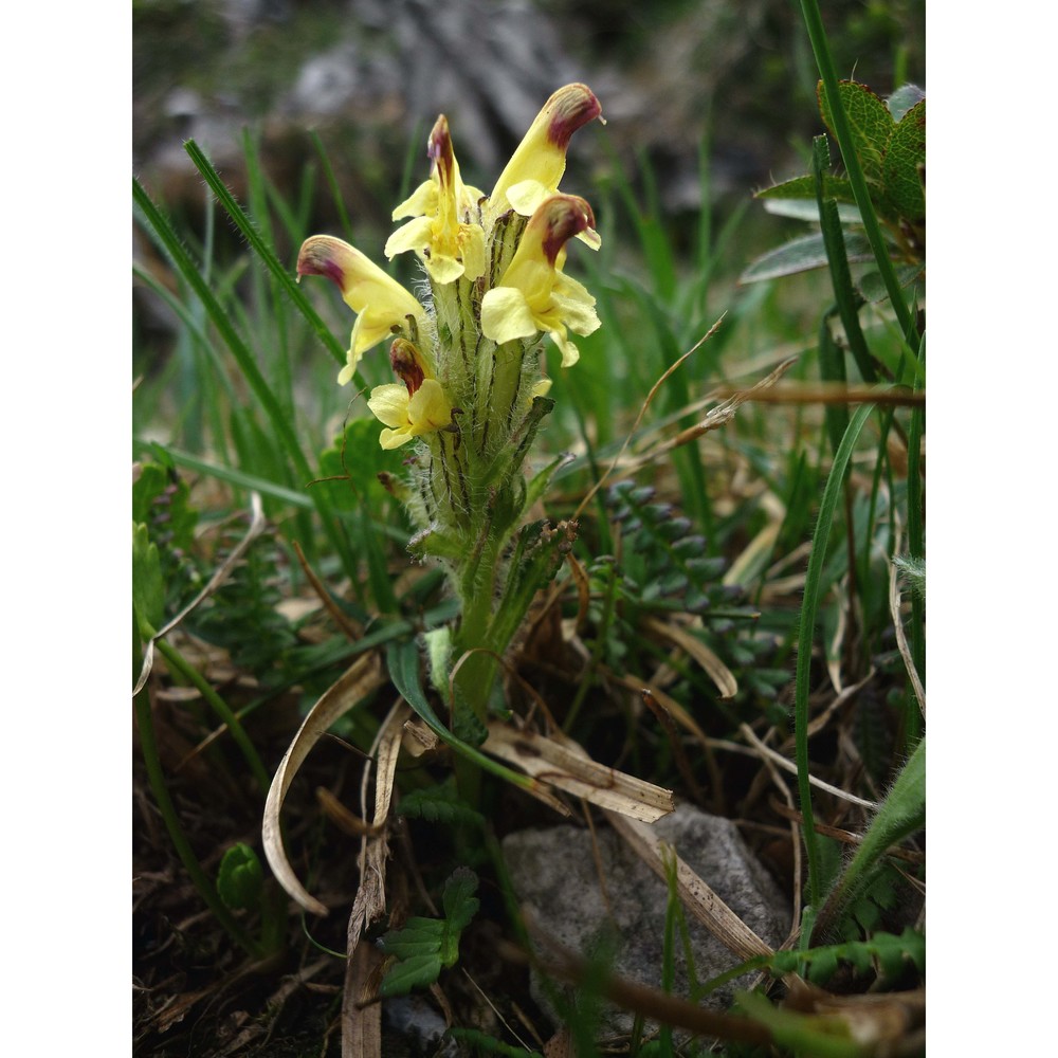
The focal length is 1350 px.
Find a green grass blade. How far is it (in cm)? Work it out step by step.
Position in the image: (806, 641)
Endpoints: (810, 904), (857, 408)
Size in the image = sqrt((857 - 810)**2 + (904 - 408)**2) = 498 px
Actual size ~ 7.8 cm
Depth = focal length * actual size / size in the image = 1350 * 7.8 / 498 = 21.1 cm
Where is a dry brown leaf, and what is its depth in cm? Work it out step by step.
Position in the image: (295, 759)
Endpoints: (274, 873), (363, 655)
Size in the image = sqrt((363 - 274)**2 + (873 - 655)**2) = 235 px
Actual size ~ 4.1 cm
Depth = focal length * actual size / size in the image = 1350 * 4.1 / 235 = 23.6 cm
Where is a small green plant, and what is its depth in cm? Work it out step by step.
Position in the image: (477, 376)
Endpoints: (445, 122), (467, 741)
Size in the image = sqrt((467 - 445)**2 + (741 - 122)**2) = 619 px
Actual size ~ 9.9 cm
Depth = focal length * actual size / size in the image = 1350 * 9.9 / 619 = 21.6 cm
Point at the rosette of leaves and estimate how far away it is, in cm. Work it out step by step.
Position in the image: (883, 182)
Endpoints: (803, 271), (919, 89)
Size in the image = sqrt((919 - 803)**2 + (271 - 89)**2) = 216 px
Actual size ~ 3.8 cm
Depth = focal length * actual size / size in the image = 1350 * 3.8 / 216 = 23.8 cm
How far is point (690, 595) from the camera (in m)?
0.26
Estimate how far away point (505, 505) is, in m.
0.22
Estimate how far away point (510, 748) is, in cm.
24.1
